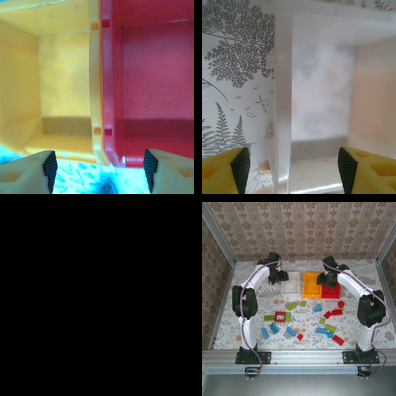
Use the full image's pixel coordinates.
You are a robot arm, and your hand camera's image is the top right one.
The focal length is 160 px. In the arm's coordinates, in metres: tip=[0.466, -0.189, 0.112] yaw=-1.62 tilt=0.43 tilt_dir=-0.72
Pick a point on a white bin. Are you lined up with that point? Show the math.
White bin: at (281, 101)
Spot straight below the gripper: (288, 145)
Offset right in the picture ≈ -0.004 m
Offset up in the picture ≈ 0.031 m
Picture right, in the arm's axes = (cos(yaw), sin(yaw)) = (cos(-1.62), sin(-1.62)) = (-0.049, -0.999)
Picture up, in the arm's axes = (-sin(yaw), cos(yaw)) = (0.999, -0.049)
Move = offset right × picture right + offset up × picture up = -0.004 × (-0.049, -0.999) + 0.031 × (0.999, -0.049) = (0.031, 0.002) m
Goal = tip + move = (0.466, -0.189) + (0.031, 0.002) = (0.497, -0.187) m
Distance to move = √(0.031² + 0.002²) = 0.031 m
Lined up (within 0.02 m)? 0.031 ≥ 0.02, so no
